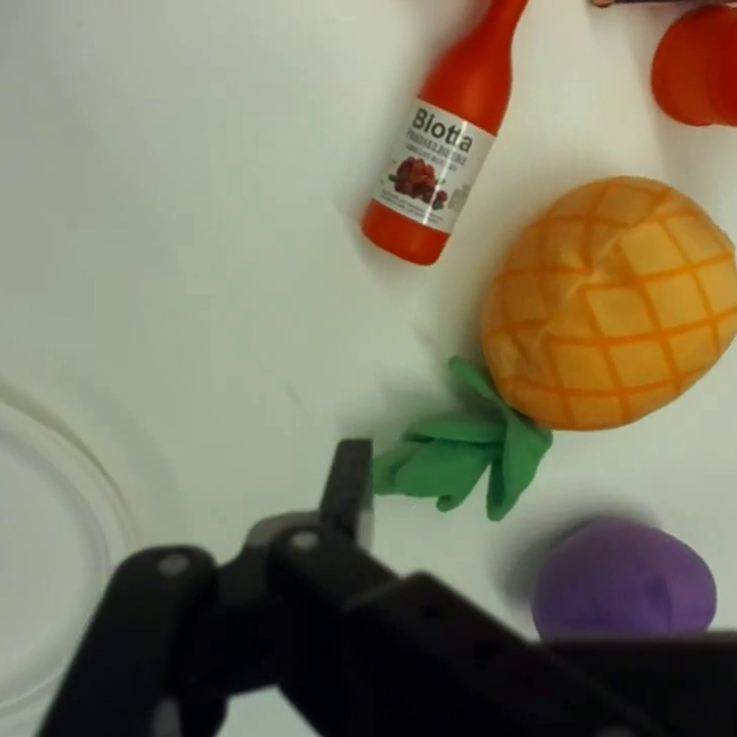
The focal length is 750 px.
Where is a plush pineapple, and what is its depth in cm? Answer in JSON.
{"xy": [615, 310], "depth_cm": 25.3}
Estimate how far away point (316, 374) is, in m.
0.32
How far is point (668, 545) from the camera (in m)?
0.35
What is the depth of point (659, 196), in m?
0.26
